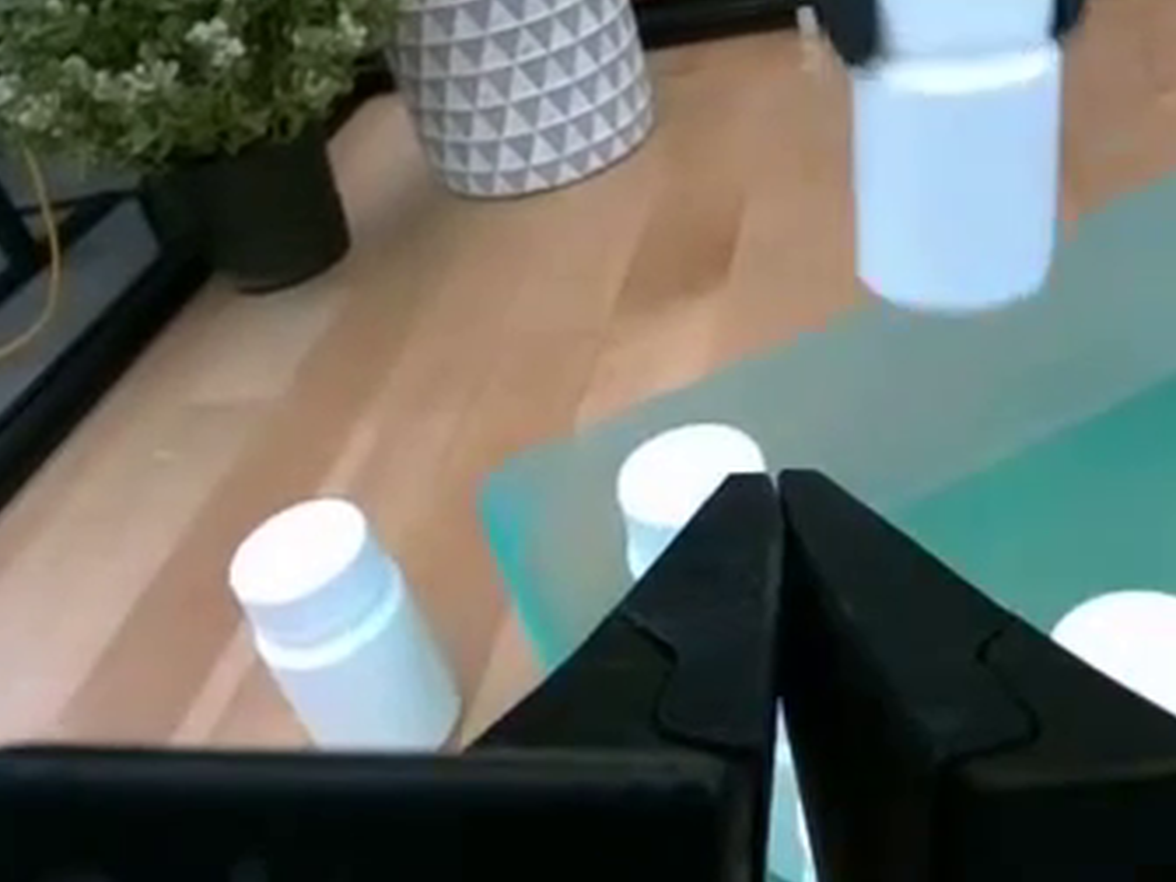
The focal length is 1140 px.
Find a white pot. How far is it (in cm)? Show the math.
Position in the image: (516, 57)
Opposite edges: (410, 108), (630, 18)
Span in pixels = sqrt((630 - 410)**2 + (108 - 18)**2) = 238 px
Actual span ~ 11.9 cm
Depth = focal length * actual span / span in pixels = 1140 * 11.9 / 238 = 57.0 cm
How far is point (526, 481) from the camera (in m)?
0.29
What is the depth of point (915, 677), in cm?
6.7
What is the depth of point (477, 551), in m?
0.36
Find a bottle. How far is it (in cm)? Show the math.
Position in the image: (337, 628)
Opposite edges: (273, 673), (414, 603)
Span in pixels = sqrt((414 - 273)**2 + (673 - 603)**2) = 157 px
Actual span ~ 3.7 cm
Depth = focal length * actual span / span in pixels = 1140 * 3.7 / 157 = 26.9 cm
